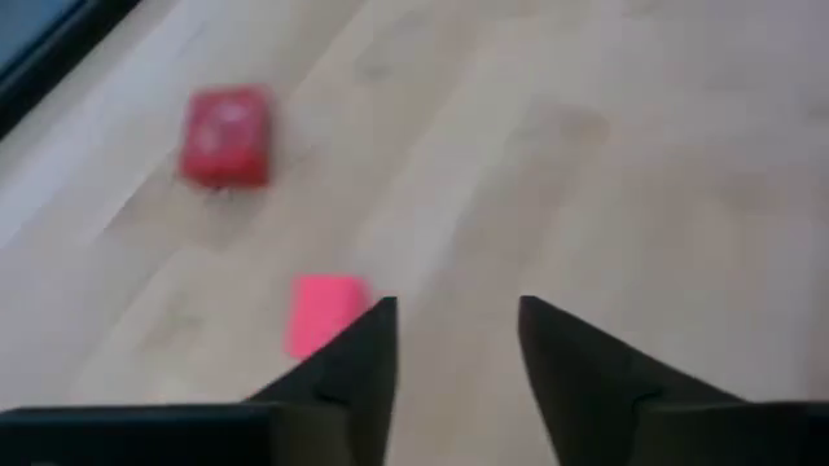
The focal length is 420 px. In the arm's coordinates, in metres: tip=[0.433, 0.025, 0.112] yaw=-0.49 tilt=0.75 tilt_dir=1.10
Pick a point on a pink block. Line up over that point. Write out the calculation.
Pink block: at (321, 312)
Spot straight below the gripper: (441, 361)
Error right in the picture ≈ -0.059 m
Error up in the picture ≈ 0.021 m
Picture right, in the arm's axes = (cos(yaw), sin(yaw)) = (cos(-0.49), sin(-0.49)) = (0.882, -0.471)
Picture up, in the arm's axes = (-sin(yaw), cos(yaw)) = (0.471, 0.882)
Move = error right · picture right + error up · picture up = -0.059 · (0.882, -0.471) + 0.021 · (0.471, 0.882) = (-0.042, 0.046) m
Target = tip + move = (0.433, 0.025) + (-0.042, 0.046) = (0.391, 0.071) m
Distance to move = √((-0.042)² + 0.046²) = 0.062 m
Lined up before moving (within 0.02 m)? 0.062 ≥ 0.02, so no
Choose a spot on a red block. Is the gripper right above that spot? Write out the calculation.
Red block: at (228, 136)
Spot straight below the gripper: (441, 361)
Error right in the picture ≈ -0.121 m
Error up in the picture ≈ 0.123 m
Picture right, in the arm's axes = (cos(yaw), sin(yaw)) = (cos(-0.49), sin(-0.49)) = (0.882, -0.471)
Picture up, in the arm's axes = (-sin(yaw), cos(yaw)) = (0.471, 0.882)
Move = error right · picture right + error up · picture up = -0.121 · (0.882, -0.471) + 0.123 · (0.471, 0.882) = (-0.049, 0.165) m
Target = tip + move = (0.433, 0.025) + (-0.049, 0.165) = (0.384, 0.190) m
Distance to move = √((-0.049)² + 0.165²) = 0.172 m
Lined up (within 0.02 m)? 0.172 ≥ 0.02, so no
